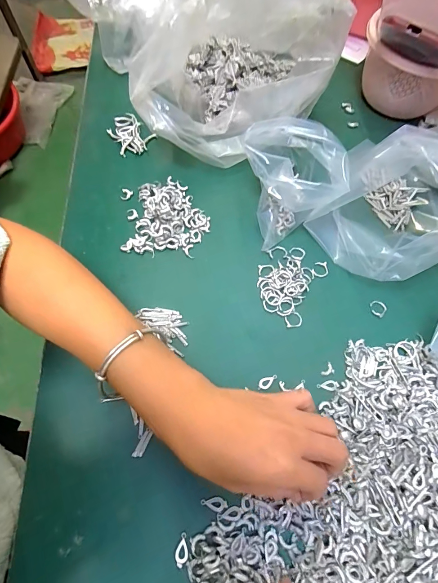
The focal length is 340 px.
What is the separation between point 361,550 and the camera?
0.255 metres

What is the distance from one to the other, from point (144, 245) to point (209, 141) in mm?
151

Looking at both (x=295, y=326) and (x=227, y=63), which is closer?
(x=295, y=326)

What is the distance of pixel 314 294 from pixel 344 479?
0.171 m

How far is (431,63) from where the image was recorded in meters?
0.380

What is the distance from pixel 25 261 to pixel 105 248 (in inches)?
4.48

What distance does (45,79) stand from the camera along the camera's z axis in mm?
1434

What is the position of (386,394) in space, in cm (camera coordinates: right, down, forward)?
(14.9, 9.2, 30.2)

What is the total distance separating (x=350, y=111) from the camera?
47.8 centimetres

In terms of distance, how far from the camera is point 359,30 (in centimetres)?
51.9

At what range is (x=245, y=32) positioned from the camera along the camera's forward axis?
473 mm

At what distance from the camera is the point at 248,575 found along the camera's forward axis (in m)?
0.249

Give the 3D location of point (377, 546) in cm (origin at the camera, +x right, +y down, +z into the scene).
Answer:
(11.9, 19.2, 25.6)

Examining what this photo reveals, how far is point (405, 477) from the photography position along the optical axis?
0.880 feet

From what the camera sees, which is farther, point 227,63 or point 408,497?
point 227,63

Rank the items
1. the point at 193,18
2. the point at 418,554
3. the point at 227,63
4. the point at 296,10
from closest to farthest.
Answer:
the point at 418,554, the point at 193,18, the point at 296,10, the point at 227,63

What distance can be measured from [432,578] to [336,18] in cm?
46.8

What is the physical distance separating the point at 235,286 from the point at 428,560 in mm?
265

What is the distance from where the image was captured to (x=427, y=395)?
1.010 feet

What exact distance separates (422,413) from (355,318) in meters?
0.103

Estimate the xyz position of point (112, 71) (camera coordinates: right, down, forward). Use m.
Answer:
(-0.150, -0.310, 0.479)

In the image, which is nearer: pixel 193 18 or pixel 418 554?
pixel 418 554

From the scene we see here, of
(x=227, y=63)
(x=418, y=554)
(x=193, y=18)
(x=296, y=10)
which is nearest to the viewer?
(x=418, y=554)
